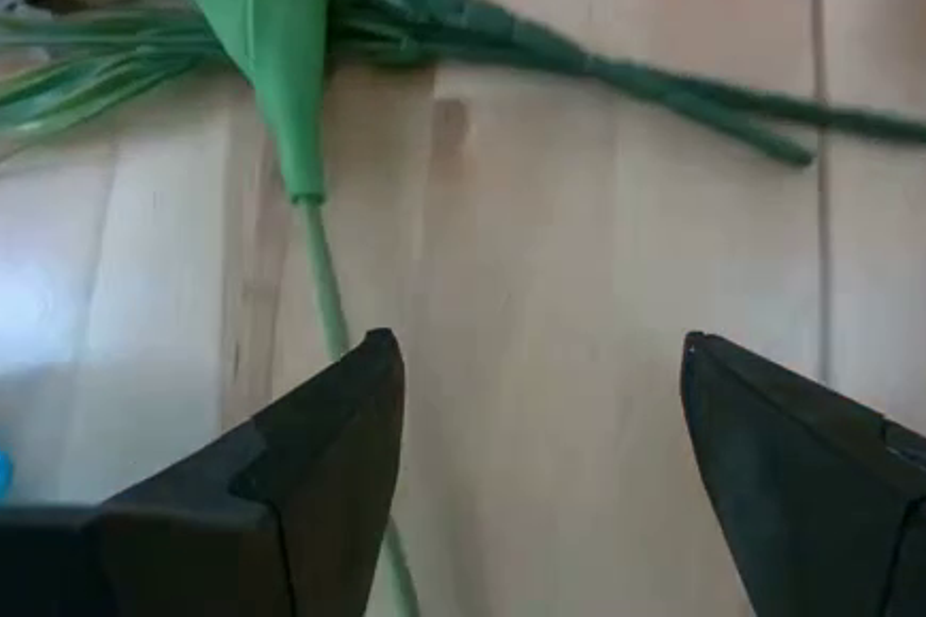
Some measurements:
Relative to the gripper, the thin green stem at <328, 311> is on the left.
